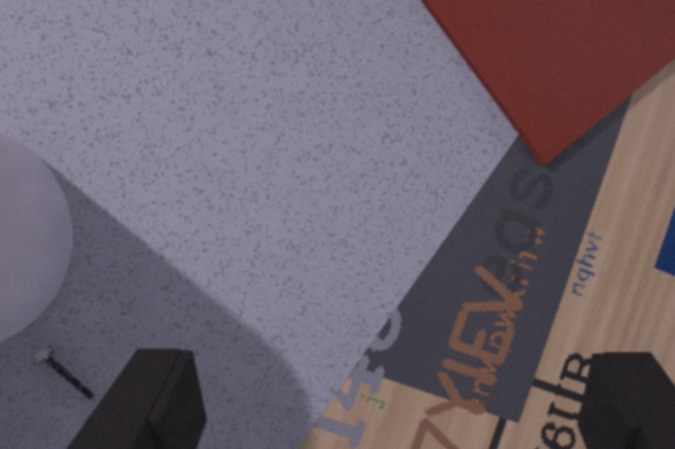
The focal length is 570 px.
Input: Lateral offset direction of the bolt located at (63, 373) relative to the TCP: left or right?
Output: left
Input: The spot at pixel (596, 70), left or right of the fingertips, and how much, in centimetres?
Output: right: 8.0
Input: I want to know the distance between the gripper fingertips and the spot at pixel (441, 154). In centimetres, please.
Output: 12.4
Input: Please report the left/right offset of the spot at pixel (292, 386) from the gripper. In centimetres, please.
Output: left: 3.5
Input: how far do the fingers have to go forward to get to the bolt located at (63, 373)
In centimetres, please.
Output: 5.9
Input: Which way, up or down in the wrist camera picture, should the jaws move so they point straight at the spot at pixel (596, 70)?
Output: up
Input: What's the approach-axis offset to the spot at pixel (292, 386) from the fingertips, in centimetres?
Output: 7.2
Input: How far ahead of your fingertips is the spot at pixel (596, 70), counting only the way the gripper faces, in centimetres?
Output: 14.4
